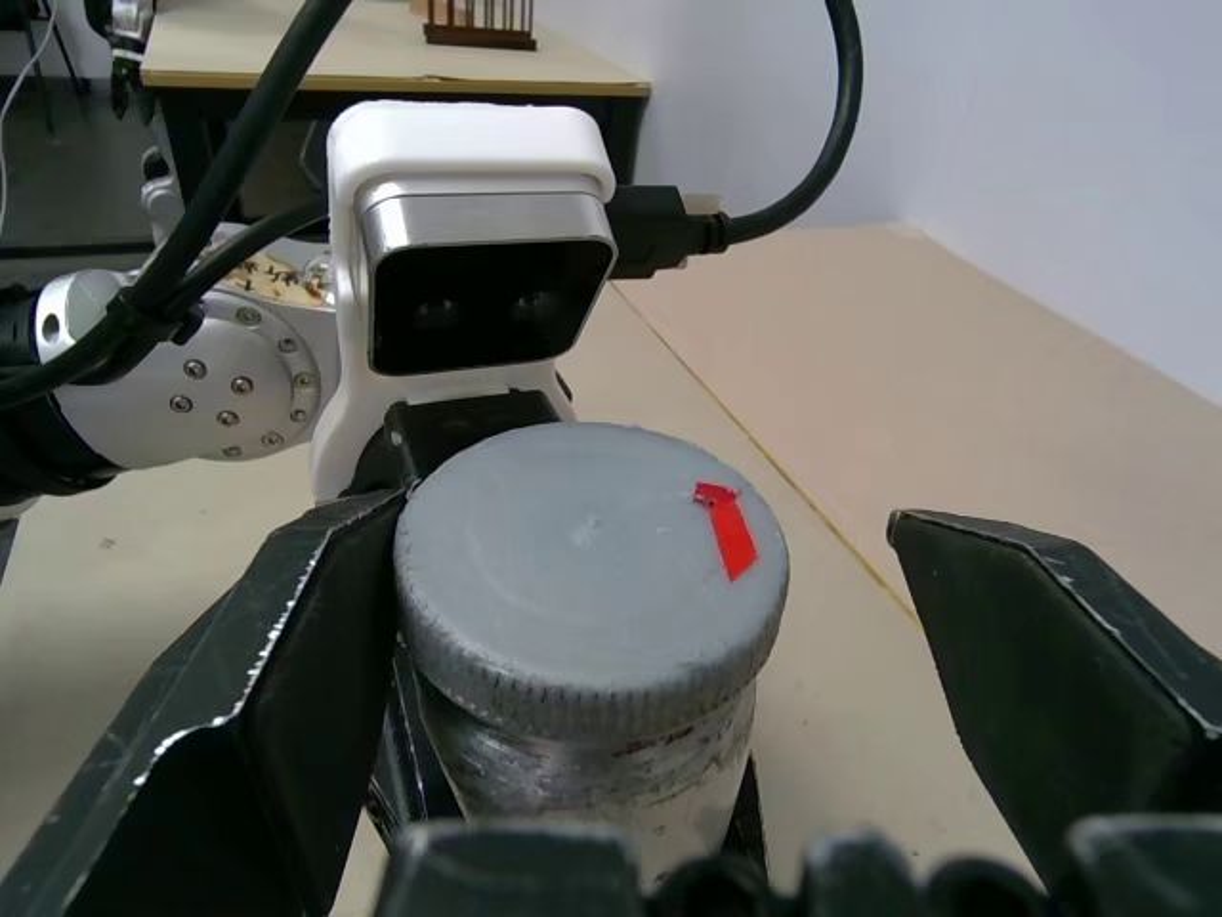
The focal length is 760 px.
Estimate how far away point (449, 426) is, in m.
0.15
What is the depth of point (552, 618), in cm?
7.8
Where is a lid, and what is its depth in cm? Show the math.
Pixel: (587, 558)
Edge pixels: (398, 579), (787, 579)
Size in pixels = 787 − 398 = 389 px
Physical size ≈ 4.3 cm
Distance from the camera = focal length × physical size / size in pixels = 760 × 4.3 / 389 = 8.4 cm
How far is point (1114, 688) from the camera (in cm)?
6.3
